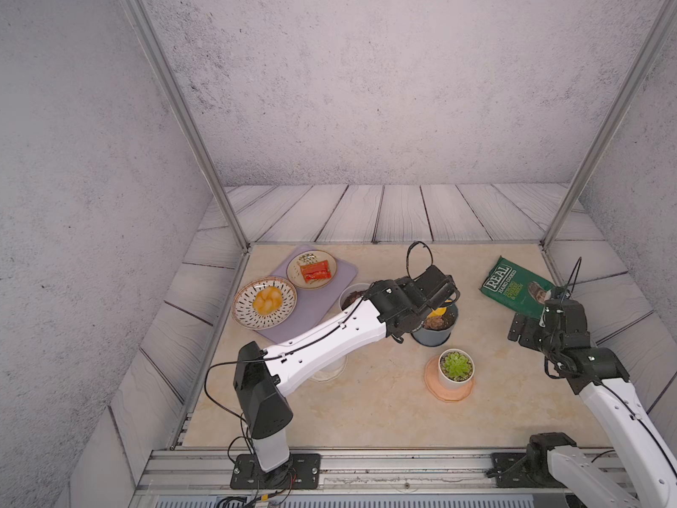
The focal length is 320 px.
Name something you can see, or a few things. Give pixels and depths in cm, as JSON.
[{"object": "beige plate with leaf pattern", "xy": [296, 278], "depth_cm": 111.7}, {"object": "small white pot green succulent", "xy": [456, 366], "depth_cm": 79.9}, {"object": "yellow dumplings", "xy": [267, 300], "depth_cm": 102.1}, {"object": "left frame post", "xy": [234, 221], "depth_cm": 116.4}, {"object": "green chips bag", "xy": [519, 289], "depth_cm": 105.1}, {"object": "white black striped plate", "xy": [245, 313], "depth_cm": 102.0}]
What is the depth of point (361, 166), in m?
1.027
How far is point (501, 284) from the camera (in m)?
1.066
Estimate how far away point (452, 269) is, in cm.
115.4
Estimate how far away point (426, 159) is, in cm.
101.1
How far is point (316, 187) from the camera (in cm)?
109.1
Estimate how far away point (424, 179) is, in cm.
106.2
